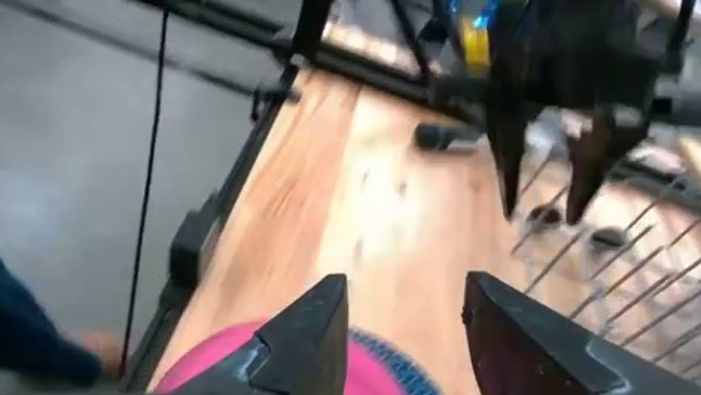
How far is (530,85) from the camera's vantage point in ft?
1.01

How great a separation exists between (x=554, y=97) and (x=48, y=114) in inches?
70.90

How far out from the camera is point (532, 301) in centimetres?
8.6

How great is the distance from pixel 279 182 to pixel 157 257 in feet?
3.26

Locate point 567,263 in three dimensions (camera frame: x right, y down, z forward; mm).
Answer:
(276, 83, 598)

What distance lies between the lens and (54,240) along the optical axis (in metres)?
1.33

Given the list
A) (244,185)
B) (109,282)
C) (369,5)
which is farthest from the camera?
(369,5)

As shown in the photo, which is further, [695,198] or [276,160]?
[695,198]

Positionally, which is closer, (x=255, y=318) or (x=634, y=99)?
(x=634, y=99)

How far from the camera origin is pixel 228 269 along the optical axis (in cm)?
44.6

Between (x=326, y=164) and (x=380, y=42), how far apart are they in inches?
14.69

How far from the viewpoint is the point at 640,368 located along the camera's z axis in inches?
2.43

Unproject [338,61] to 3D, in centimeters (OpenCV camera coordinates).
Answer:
(-1.8, -21.3, 76.8)

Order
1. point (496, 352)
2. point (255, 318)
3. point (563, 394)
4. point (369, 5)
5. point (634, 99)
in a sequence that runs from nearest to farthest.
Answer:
1. point (563, 394)
2. point (496, 352)
3. point (634, 99)
4. point (255, 318)
5. point (369, 5)

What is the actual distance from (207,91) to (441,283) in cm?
176.0

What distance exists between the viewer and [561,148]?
0.77 meters

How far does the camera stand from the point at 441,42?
293.7 centimetres

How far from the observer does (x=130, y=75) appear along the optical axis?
6.458 feet

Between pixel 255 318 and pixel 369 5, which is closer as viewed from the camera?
pixel 255 318

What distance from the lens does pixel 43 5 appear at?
83.01 inches

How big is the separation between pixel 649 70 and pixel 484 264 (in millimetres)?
322

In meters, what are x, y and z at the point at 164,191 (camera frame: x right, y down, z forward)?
(-0.598, -0.018, 1.574)

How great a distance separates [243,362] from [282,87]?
0.64m
